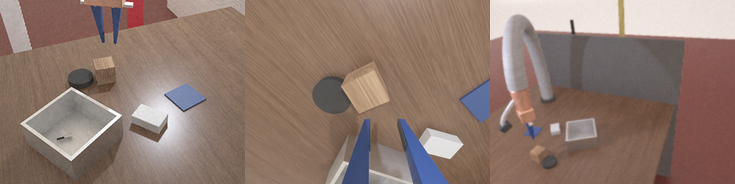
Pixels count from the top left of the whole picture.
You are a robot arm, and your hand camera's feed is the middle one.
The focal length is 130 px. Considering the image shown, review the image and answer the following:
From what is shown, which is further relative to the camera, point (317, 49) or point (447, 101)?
point (447, 101)

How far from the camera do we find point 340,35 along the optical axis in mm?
166

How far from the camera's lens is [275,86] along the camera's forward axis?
0.20 m

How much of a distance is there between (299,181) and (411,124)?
307 mm

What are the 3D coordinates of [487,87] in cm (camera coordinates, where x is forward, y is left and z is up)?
(18.9, -17.4, 0.6)

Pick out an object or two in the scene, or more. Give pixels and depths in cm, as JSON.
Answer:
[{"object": "cap", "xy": [330, 95], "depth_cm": 19.0}, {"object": "tile", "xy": [479, 101], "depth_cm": 19.9}, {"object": "bin", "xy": [378, 164], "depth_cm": 21.2}, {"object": "block", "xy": [365, 87], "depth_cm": 15.0}]

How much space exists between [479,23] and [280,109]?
12.28 inches

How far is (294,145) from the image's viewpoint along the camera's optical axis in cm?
26.0

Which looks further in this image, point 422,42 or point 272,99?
point 272,99

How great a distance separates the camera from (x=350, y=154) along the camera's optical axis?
0.20m

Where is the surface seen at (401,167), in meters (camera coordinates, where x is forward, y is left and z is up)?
(0.227, -0.059, -0.132)

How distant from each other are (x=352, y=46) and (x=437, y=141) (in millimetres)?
204

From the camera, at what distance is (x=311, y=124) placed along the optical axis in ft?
0.77

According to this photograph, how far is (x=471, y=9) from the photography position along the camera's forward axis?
0.490 feet

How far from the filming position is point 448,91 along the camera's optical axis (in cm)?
19.7

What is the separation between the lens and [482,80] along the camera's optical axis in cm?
18.8

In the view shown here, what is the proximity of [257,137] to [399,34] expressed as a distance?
0.31 metres

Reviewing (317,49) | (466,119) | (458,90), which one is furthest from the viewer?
(466,119)
